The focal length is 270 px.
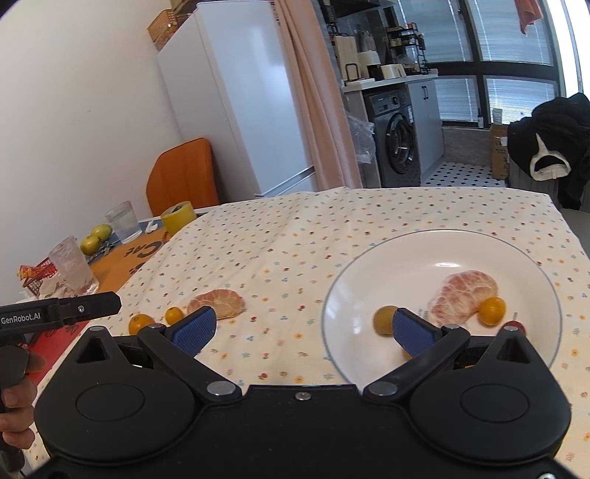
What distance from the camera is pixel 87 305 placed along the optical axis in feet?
0.505

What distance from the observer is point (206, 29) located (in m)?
0.732

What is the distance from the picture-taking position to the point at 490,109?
1864 millimetres

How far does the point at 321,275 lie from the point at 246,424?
27.4cm

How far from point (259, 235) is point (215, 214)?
18.7 centimetres

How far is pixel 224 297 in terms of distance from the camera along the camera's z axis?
1.010 ft

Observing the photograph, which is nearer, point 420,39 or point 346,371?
point 346,371

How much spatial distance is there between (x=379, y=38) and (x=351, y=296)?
2834 mm

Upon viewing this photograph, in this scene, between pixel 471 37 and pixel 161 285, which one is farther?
pixel 471 37

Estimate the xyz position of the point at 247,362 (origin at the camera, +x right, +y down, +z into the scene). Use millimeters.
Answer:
(-53, 112, 238)

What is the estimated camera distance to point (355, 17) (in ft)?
6.348

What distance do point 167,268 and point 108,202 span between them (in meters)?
1.000

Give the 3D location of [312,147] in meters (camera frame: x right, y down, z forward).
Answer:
(0.041, -0.440, 1.202)

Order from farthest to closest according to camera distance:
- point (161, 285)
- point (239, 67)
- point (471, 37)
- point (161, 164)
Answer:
1. point (471, 37)
2. point (161, 164)
3. point (239, 67)
4. point (161, 285)

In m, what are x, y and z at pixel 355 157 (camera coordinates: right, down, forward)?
(0.257, -0.432, 1.316)

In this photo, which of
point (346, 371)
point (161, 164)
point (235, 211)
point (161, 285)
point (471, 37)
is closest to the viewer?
point (346, 371)

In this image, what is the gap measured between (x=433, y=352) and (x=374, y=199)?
40.9cm

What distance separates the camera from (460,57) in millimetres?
1777

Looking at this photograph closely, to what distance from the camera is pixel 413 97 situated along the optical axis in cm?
177.2

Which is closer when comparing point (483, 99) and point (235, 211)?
point (235, 211)

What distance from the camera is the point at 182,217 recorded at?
1.859 ft

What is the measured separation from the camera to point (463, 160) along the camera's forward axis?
2254 mm

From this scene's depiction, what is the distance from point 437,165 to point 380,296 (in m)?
2.460
